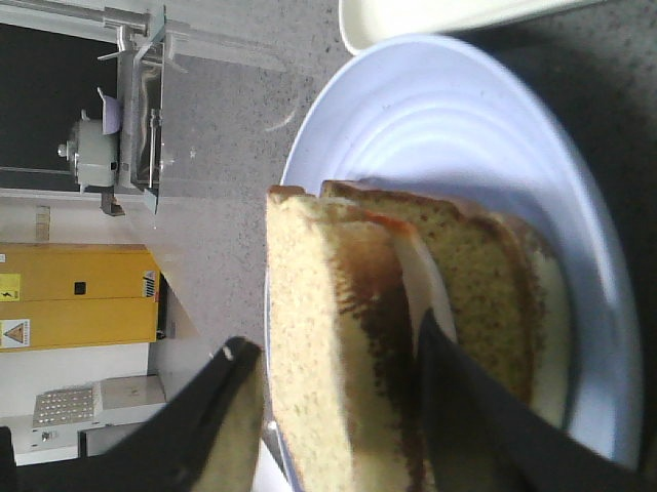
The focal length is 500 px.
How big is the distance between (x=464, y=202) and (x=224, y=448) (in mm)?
114

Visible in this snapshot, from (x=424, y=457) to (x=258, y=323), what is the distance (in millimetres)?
299

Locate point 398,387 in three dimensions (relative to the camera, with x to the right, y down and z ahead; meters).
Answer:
(0.017, 0.035, 0.114)

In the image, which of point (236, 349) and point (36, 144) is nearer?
point (236, 349)

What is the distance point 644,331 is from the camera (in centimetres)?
13.2

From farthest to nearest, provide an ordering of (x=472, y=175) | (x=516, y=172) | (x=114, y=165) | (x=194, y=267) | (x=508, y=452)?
(x=114, y=165), (x=194, y=267), (x=472, y=175), (x=516, y=172), (x=508, y=452)

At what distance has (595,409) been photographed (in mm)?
132

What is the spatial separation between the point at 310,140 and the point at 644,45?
0.154 meters

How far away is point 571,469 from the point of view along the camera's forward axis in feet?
0.210

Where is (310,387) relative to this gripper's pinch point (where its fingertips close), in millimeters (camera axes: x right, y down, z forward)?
(-7, 11, 24)

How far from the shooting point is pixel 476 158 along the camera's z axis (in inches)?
7.01

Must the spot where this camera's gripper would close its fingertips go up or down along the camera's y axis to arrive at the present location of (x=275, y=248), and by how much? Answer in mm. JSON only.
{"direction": "up", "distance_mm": 27}

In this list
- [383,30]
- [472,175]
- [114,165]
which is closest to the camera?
[472,175]

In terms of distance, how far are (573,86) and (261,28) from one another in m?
0.317

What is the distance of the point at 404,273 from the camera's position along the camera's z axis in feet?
0.487

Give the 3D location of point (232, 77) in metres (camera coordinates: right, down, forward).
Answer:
(-0.089, -0.151, 0.488)

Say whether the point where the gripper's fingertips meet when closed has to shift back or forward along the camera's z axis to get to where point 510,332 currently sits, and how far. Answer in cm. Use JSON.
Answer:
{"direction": "forward", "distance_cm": 2.3}

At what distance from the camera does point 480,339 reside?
14.5cm

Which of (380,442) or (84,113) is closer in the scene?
(380,442)

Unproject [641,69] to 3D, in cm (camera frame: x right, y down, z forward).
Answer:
(8.3, -4.3, 13.4)

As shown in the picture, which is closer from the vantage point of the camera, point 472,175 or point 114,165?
point 472,175

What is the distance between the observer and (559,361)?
136mm

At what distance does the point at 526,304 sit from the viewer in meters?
0.137

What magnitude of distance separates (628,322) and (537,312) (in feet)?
0.089

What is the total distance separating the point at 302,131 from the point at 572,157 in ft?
0.517

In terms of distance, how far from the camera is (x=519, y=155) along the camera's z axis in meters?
0.154

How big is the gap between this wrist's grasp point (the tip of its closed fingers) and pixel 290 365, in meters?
0.050
